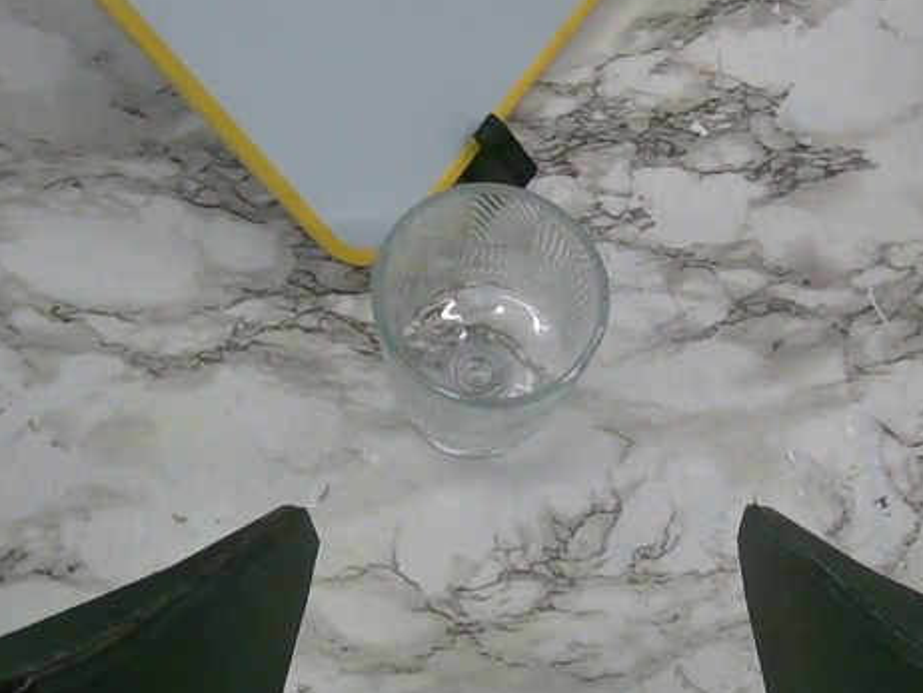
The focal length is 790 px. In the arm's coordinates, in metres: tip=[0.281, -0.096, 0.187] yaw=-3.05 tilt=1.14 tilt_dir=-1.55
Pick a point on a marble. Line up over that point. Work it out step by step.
Marble: pixel (878, 176)
Spot straight below the gripper: (474, 582)
Offset right in the image ≈ 0.194 m
Offset up in the image ≈ 0.199 m
Image right, in the arm's axes = (cos(yaw), sin(yaw)) = (cos(-3.05), sin(-3.05)) = (-0.996, -0.091)
Image up, in the arm's axes = (-sin(yaw), cos(yaw)) = (0.091, -0.996)
Move = offset right * image right + offset up * image up = 0.194 * (-0.996, -0.091) + 0.199 * (0.091, -0.996) = (-0.175, -0.216) m
Target = tip + move = (0.281, -0.096) + (-0.175, -0.216) = (0.106, -0.312) m
Length of the move = sqrt((-0.175)^2 + (-0.216)^2) = 0.278 m
Already lined up (within 0.02 m)? 0.278 >= 0.02, so no
